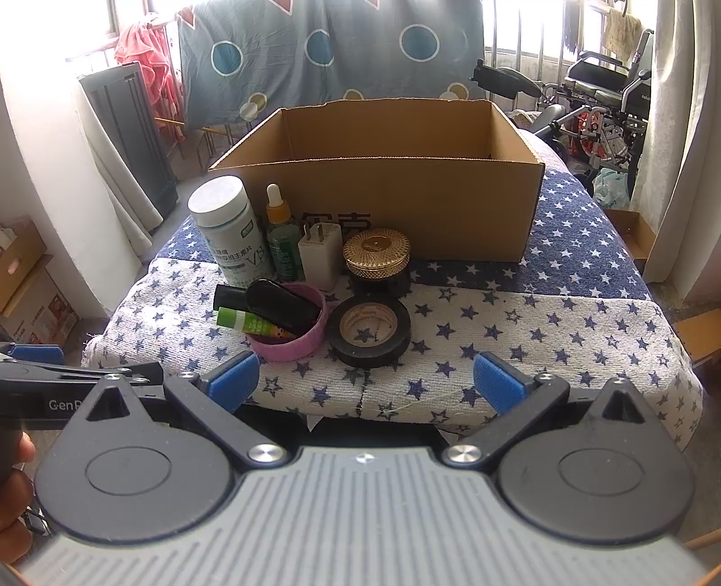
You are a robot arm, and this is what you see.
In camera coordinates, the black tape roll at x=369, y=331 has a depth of 277mm.
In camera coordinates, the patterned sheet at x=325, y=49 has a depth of 1545mm.
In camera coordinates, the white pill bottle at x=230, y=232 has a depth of 270mm.
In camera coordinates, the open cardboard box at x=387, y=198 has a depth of 296mm.
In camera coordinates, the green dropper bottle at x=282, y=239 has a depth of 301mm.
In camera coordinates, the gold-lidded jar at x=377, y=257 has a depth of 278mm.
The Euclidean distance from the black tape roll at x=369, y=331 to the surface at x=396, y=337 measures 33mm.
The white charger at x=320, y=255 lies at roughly 296mm from the camera.
